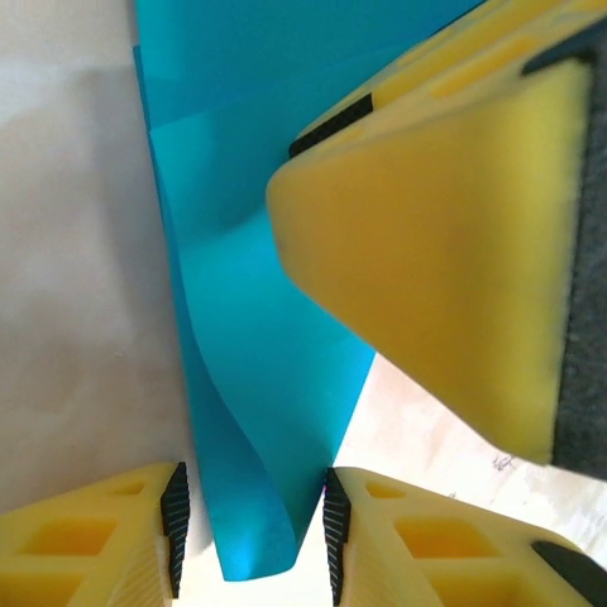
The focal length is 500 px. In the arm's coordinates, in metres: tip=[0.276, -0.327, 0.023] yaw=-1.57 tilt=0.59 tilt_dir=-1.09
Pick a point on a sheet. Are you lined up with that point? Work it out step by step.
Sheet: pixel (251, 381)
Going straight down, the gripper lands at: (244, 477)
Error right in the image ~ 0.000 m
Error up in the image ~ 0.021 m
Image right, in the arm's axes = (cos(yaw), sin(yaw)) = (cos(-1.57), sin(-1.57)) = (0.001, -1.000)
Image up, in the arm's axes = (-sin(yaw), cos(yaw)) = (1.000, 0.001)
Move = error right * image right + error up * image up = 0.000 * (0.001, -1.000) + 0.021 * (1.000, 0.001) = (0.021, 0.000) m
Target = tip + move = (0.276, -0.327) + (0.021, 0.000) = (0.297, -0.327) m
Distance to move = sqrt(0.021**2 + 0.000**2) = 0.021 m
Lined up (within 0.02 m)? 0.021 >= 0.02, so no
